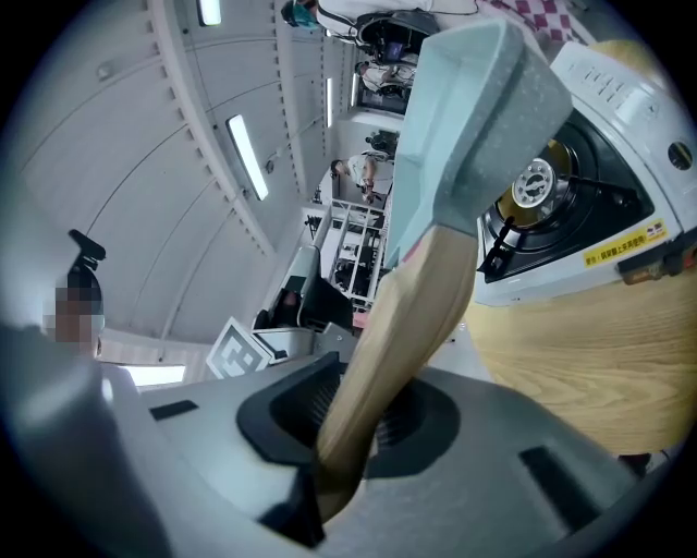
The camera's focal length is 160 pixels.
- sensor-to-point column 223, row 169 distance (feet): 5
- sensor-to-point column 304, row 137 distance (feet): 10
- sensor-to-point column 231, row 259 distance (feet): 7
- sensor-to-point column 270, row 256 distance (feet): 11
